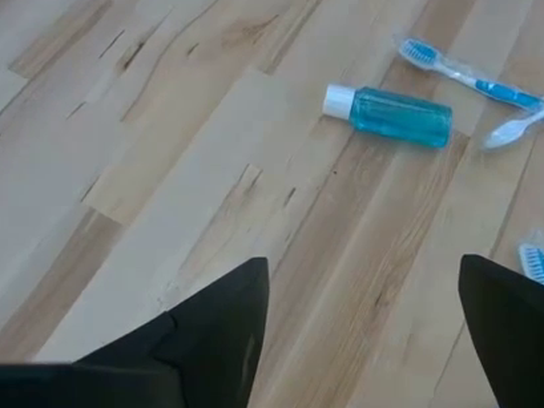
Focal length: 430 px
In the image from the wrist camera, what shift lines the gripper up on the blue bottle at x=390, y=116 in millimetres? A rough figure will do.
Answer: 31 mm to the right; 4 mm up
Give the along-axis distance from the fingertip plane to the blue bottle at x=390, y=116. Measure in millimetres. A rough figure will do.
Answer: approx. 206 mm
